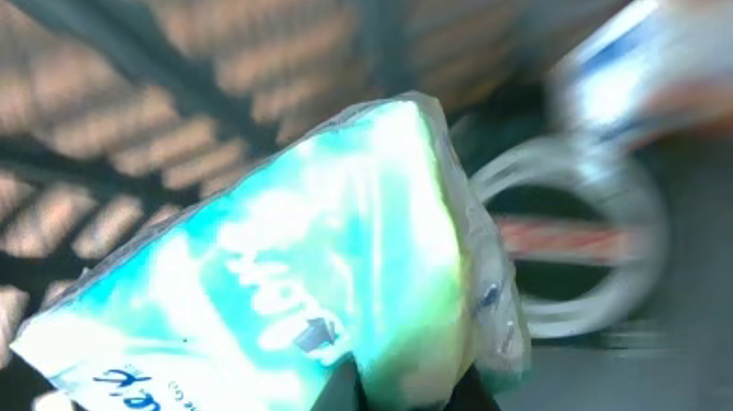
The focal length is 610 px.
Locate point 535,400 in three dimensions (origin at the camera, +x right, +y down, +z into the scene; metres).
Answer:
(0.055, 0.063, 0.196)

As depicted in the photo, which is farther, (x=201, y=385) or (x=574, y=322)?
(x=574, y=322)

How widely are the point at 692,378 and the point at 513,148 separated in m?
0.094

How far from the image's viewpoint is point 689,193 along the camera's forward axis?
196mm

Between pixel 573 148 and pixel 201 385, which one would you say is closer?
pixel 201 385

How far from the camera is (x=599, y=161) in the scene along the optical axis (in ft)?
0.657

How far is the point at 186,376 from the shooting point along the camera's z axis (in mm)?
104

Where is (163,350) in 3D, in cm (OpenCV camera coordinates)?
(-3.4, 2.4, 10.4)

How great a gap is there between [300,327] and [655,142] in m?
0.154

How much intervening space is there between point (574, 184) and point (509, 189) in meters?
0.022

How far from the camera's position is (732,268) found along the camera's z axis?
19.3cm

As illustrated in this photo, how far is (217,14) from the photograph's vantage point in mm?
230

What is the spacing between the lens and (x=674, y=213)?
19.6 cm

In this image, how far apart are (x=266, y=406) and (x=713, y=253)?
161 mm

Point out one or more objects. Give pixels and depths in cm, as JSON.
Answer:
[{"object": "teal packet", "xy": [268, 286], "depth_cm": 9.7}]

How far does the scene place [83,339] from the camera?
4.17 inches

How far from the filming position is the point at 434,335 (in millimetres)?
85
